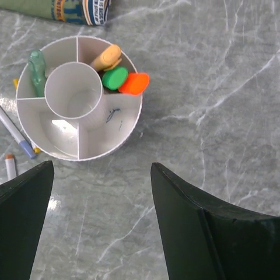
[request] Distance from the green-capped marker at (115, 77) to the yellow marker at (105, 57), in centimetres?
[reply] They're about 2.2 cm apart.
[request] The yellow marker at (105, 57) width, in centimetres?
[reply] Just about 1.8 cm.
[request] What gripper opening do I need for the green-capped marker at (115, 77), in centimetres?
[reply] The green-capped marker at (115, 77): about 2.0 cm.
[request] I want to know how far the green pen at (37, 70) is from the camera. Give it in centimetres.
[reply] The depth is 27.9 cm.
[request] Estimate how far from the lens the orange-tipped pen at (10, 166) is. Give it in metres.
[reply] Its depth is about 0.353 m.
